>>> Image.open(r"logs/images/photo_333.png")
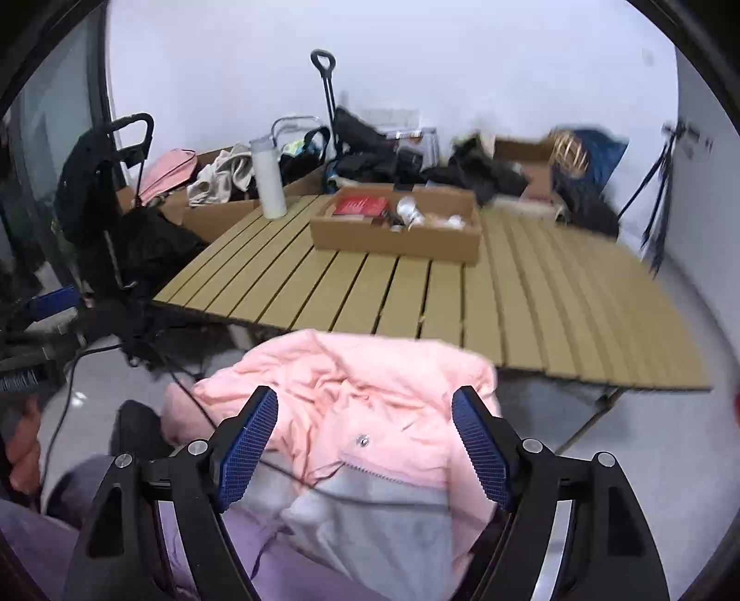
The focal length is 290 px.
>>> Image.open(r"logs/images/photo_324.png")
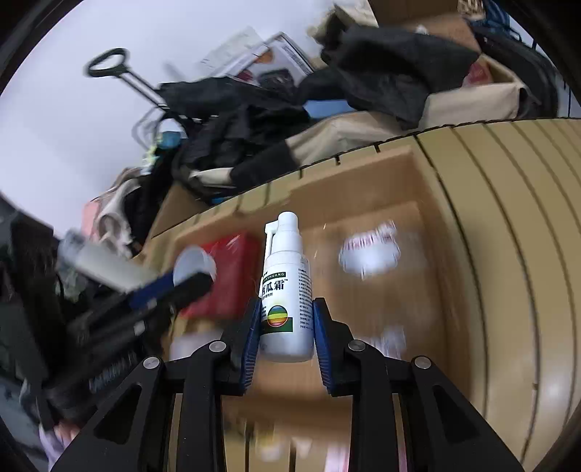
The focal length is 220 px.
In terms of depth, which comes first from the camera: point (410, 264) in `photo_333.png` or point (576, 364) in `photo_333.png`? point (576, 364) in `photo_333.png`
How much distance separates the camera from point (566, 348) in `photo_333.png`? about 32.8 cm
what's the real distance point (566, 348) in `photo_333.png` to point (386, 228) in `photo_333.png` about 34.9 cm
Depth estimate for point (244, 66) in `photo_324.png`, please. about 51.1 cm
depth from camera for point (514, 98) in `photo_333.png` about 79.1 cm
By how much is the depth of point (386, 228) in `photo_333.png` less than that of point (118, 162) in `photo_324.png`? 44.7 cm
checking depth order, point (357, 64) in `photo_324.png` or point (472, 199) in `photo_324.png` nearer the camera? point (472, 199) in `photo_324.png`
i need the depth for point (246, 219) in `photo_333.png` about 71.3 cm
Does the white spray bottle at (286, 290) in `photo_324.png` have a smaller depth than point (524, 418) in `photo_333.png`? yes
